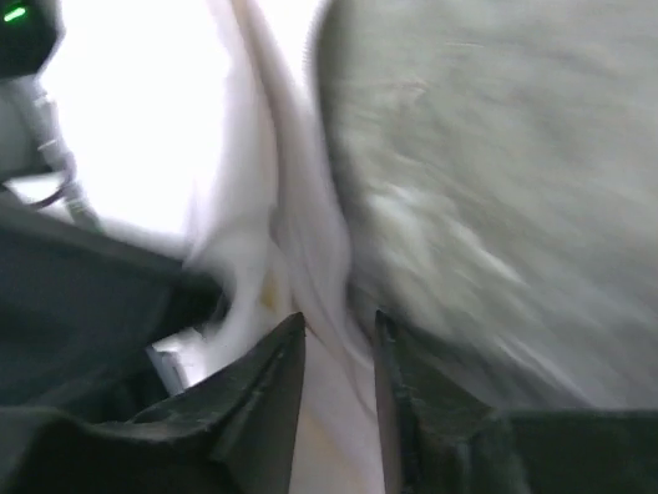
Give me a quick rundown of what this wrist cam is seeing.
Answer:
Two dark gripper fingers point up from the bottom edge toward pale, folded, cloth-like material. A blurry grey-green textured surface fills the right side, and the upper left is bright white. More dark equipment sticks in from the left, with a small green light in the top corner.
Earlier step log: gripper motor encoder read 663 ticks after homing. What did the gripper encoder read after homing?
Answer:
It read 663 ticks after homing.
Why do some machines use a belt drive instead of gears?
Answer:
Belts run quieter, need no lubrication and can absorb some shock between shafts.
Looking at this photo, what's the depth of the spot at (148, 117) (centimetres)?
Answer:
18.4
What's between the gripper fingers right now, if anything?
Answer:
Pale, cloth-like material, maybe touching it
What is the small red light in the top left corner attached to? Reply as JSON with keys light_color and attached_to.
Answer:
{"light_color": "green, not red", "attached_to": "a dark piece of equipment"}
